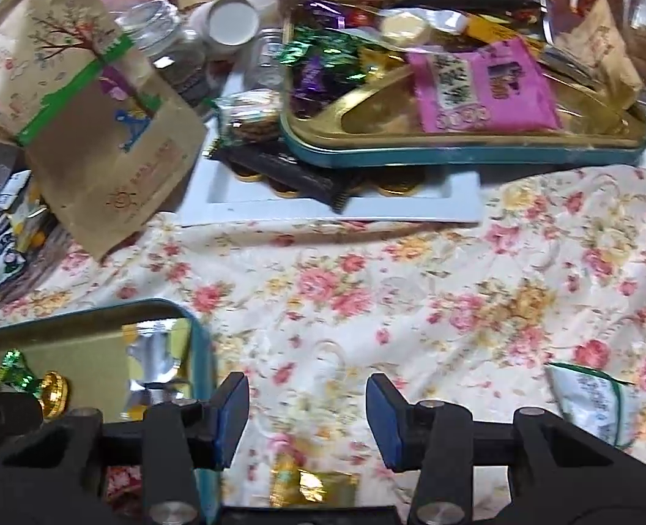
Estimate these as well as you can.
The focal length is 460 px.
Operator: What's the distance to the gold-wrapped candy at pixel x=314, y=486 from the camera position?
A: 23.9 centimeters
B: 12.5 centimeters
Robot: A: 23.9 centimeters
Operator: Estimate the true distance between the floral tablecloth at pixel x=482, y=287 and the gold-wrapped candy at pixel x=314, y=486.
A: 10.7 centimeters
B: 16.1 centimeters
C: 36.7 centimeters
D: 24.3 centimeters
Robot: B: 16.1 centimeters
Operator: distance the surface at x=169, y=481 and the surface at x=577, y=462
A: 7.2 centimeters
B: 53.1 centimeters
C: 27.3 centimeters
D: 14.1 centimeters
Robot: A: 7.2 centimeters
Operator: Tell me the distance from the viewpoint to the floral tablecloth at pixel x=482, y=287.
A: 28.2 centimeters
B: 16.7 centimeters
Robot: A: 28.2 centimeters
Operator: Find the depth of the surface at x=109, y=335.
A: 32.7 centimeters
B: 92.9 centimeters
C: 55.1 centimeters
D: 19.4 centimeters
Robot: A: 32.7 centimeters
Operator: What's the depth of the surface at x=528, y=135 in this frame?
A: 189.7 centimeters
B: 54.7 centimeters
C: 29.3 centimeters
D: 101.8 centimeters
Robot: C: 29.3 centimeters
Operator: depth from camera for the surface at x=158, y=419
A: 15.0 centimeters
B: 8.3 centimeters
C: 27.1 centimeters
D: 49.0 centimeters
Robot: B: 8.3 centimeters
Operator: What's the camera's distance to the surface at x=366, y=194?
A: 65.3 centimeters
B: 241.5 centimeters
C: 125.6 centimeters
D: 34.0 centimeters
Robot: D: 34.0 centimeters
